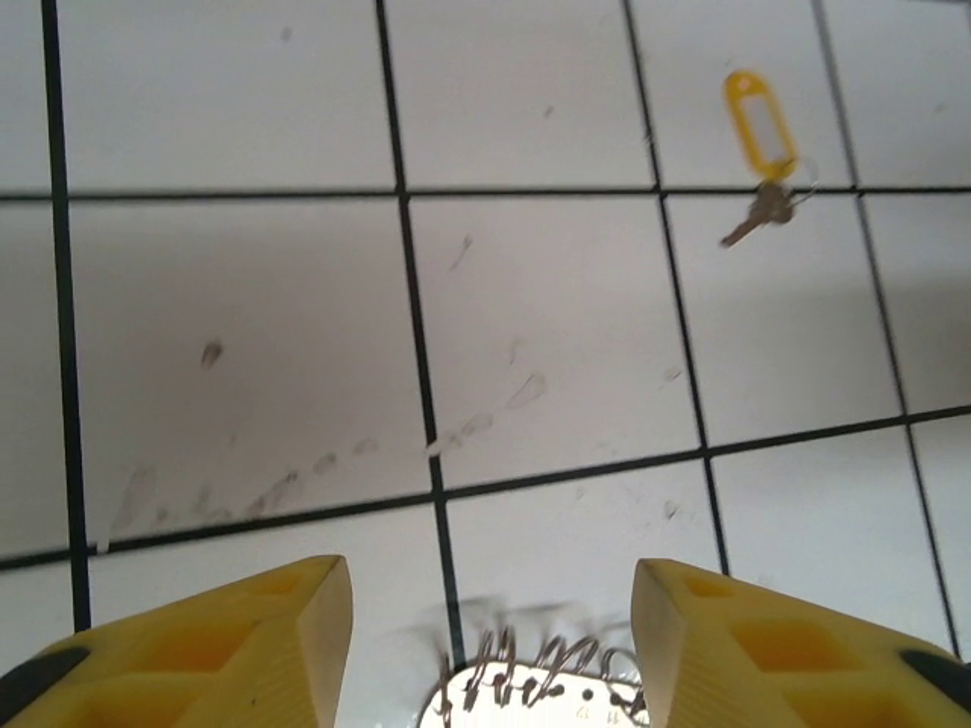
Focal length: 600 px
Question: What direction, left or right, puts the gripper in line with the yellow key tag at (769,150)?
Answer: Right.

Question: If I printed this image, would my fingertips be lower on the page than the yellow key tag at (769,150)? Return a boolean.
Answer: True.

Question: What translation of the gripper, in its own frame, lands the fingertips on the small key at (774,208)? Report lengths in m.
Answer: 0.117 metres to the right / 0.022 metres up / 0.179 metres forward.

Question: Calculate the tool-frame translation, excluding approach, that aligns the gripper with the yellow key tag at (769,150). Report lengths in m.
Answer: 0.117 metres to the right / 0.043 metres up.

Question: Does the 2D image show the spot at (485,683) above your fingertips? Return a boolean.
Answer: False.

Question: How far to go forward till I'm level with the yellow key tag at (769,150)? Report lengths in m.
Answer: 0.194 metres.

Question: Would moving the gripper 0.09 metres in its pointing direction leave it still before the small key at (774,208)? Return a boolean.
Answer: True

